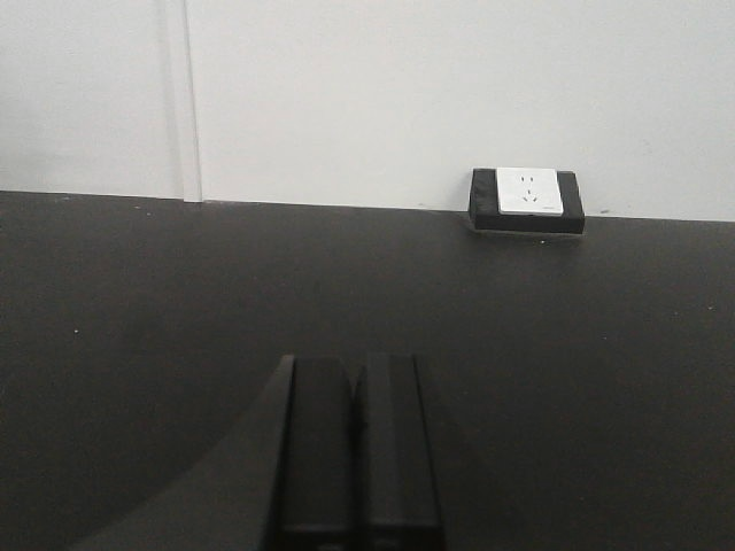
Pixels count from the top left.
How wide should I open the fingers to get around the small white outlet box in millimeters? -> ~85 mm
